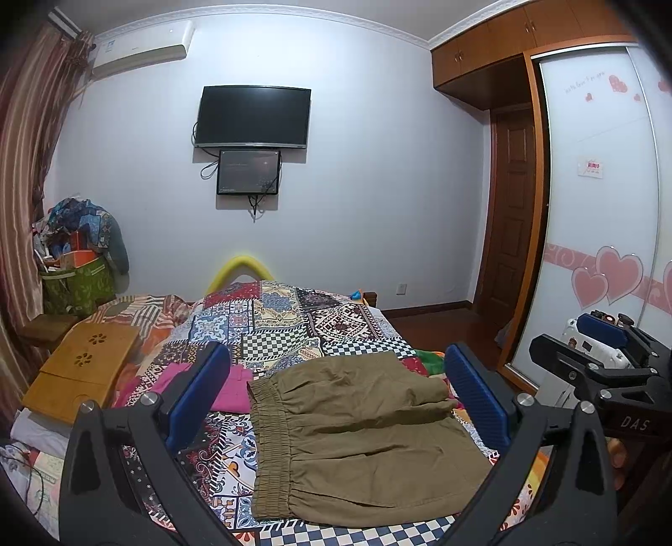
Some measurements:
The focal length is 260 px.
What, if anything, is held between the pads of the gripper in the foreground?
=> The gripper is not holding anything.
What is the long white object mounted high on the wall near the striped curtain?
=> An air conditioner
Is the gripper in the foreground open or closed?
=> The gripper is open.
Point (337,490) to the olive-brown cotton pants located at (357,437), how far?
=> 14.4 centimetres.
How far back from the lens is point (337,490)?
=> 23.8 centimetres.
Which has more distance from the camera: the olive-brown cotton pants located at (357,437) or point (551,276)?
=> Point (551,276).
